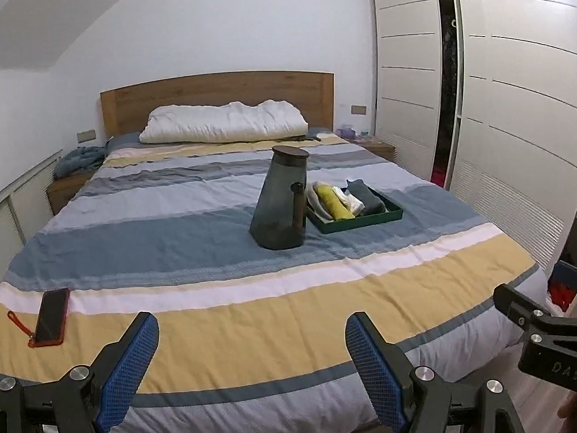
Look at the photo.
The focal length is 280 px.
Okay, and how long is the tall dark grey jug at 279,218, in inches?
I'd say 9.3 inches.
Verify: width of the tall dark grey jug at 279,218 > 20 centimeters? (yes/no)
No.
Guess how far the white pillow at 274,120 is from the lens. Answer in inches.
That's 52.2 inches.
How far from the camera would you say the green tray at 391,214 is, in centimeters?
Roughly 73.4 centimeters.
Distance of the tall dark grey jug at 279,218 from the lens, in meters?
Its depth is about 0.619 meters.
